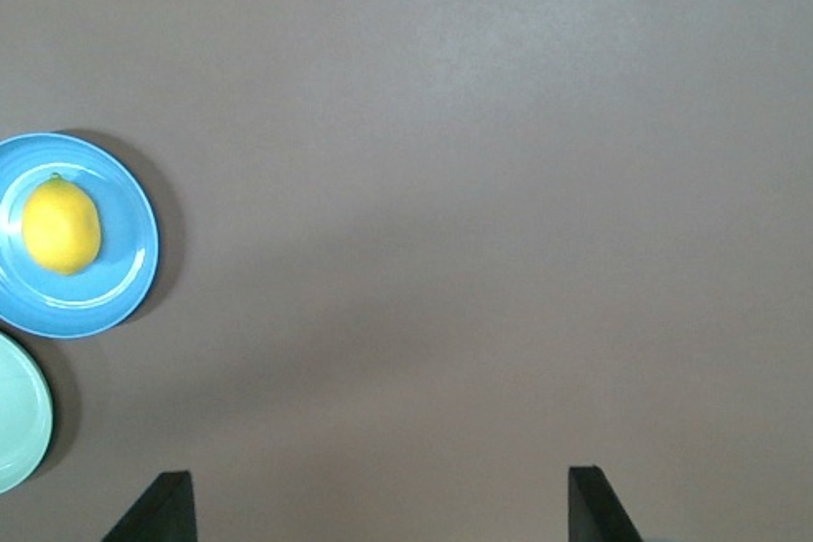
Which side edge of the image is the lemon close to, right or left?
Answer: left
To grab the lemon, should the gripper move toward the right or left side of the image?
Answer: left
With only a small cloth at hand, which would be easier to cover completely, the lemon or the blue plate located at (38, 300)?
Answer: the lemon
